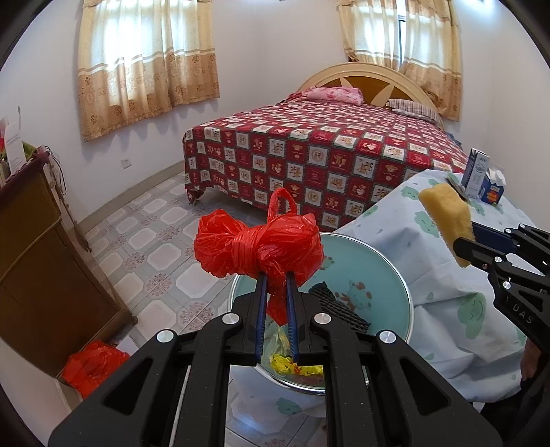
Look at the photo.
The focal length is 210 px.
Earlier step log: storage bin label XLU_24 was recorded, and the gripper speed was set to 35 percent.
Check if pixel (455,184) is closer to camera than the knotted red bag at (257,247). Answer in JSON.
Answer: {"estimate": false}
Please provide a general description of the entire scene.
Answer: The photograph shows a bedroom with a patterned tile floor, pale walls and curtained windows. A bed with a patterned red and white cover stands towards the back, and a table with a light patterned cloth is on the right. Black robotic grippers are visible in the foreground, near a round container and a bright red item.
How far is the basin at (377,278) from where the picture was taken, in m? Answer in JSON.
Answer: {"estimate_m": 0.28}
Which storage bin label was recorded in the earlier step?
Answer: XLU_24
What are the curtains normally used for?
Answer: Covering windows and blocking light
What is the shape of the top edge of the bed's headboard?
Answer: The top edge of the headboard is a curved arch.
